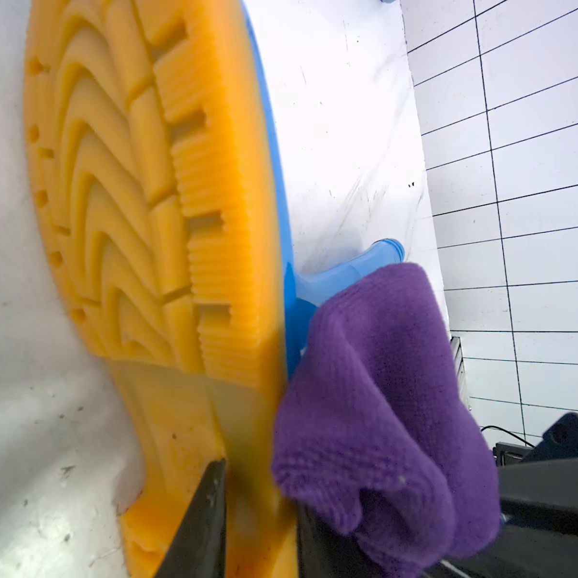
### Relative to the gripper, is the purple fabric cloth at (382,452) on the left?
no

